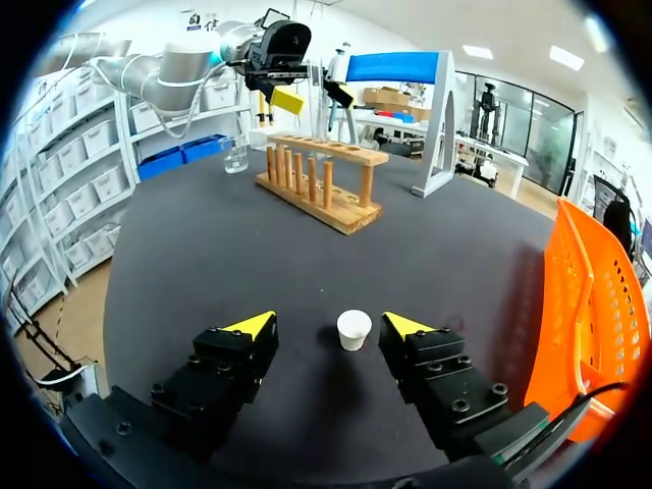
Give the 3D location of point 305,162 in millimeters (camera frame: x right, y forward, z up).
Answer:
(-61, 489, 180)

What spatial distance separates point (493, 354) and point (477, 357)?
1.8cm

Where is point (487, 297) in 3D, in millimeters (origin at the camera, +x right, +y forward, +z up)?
(152, 161, -58)

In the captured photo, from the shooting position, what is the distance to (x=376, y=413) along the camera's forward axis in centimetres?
9.6

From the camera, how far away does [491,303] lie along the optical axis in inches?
6.13

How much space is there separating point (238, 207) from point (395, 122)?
6.607 feet

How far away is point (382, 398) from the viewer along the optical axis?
0.104 m

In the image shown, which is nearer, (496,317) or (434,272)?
(496,317)

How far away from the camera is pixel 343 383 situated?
115 mm

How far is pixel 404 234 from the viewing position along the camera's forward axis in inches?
9.75

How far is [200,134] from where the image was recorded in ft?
5.902

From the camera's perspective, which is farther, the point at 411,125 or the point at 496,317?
the point at 411,125

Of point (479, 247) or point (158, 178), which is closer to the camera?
point (479, 247)

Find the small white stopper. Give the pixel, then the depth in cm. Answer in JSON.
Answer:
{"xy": [354, 328], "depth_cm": 12.3}

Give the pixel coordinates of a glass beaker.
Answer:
[235,155]

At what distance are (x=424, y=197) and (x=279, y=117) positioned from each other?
2.555 m

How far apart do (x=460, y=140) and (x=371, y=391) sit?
1871 mm

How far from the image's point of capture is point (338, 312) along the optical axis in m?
0.163

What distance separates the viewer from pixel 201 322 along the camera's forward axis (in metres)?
0.148
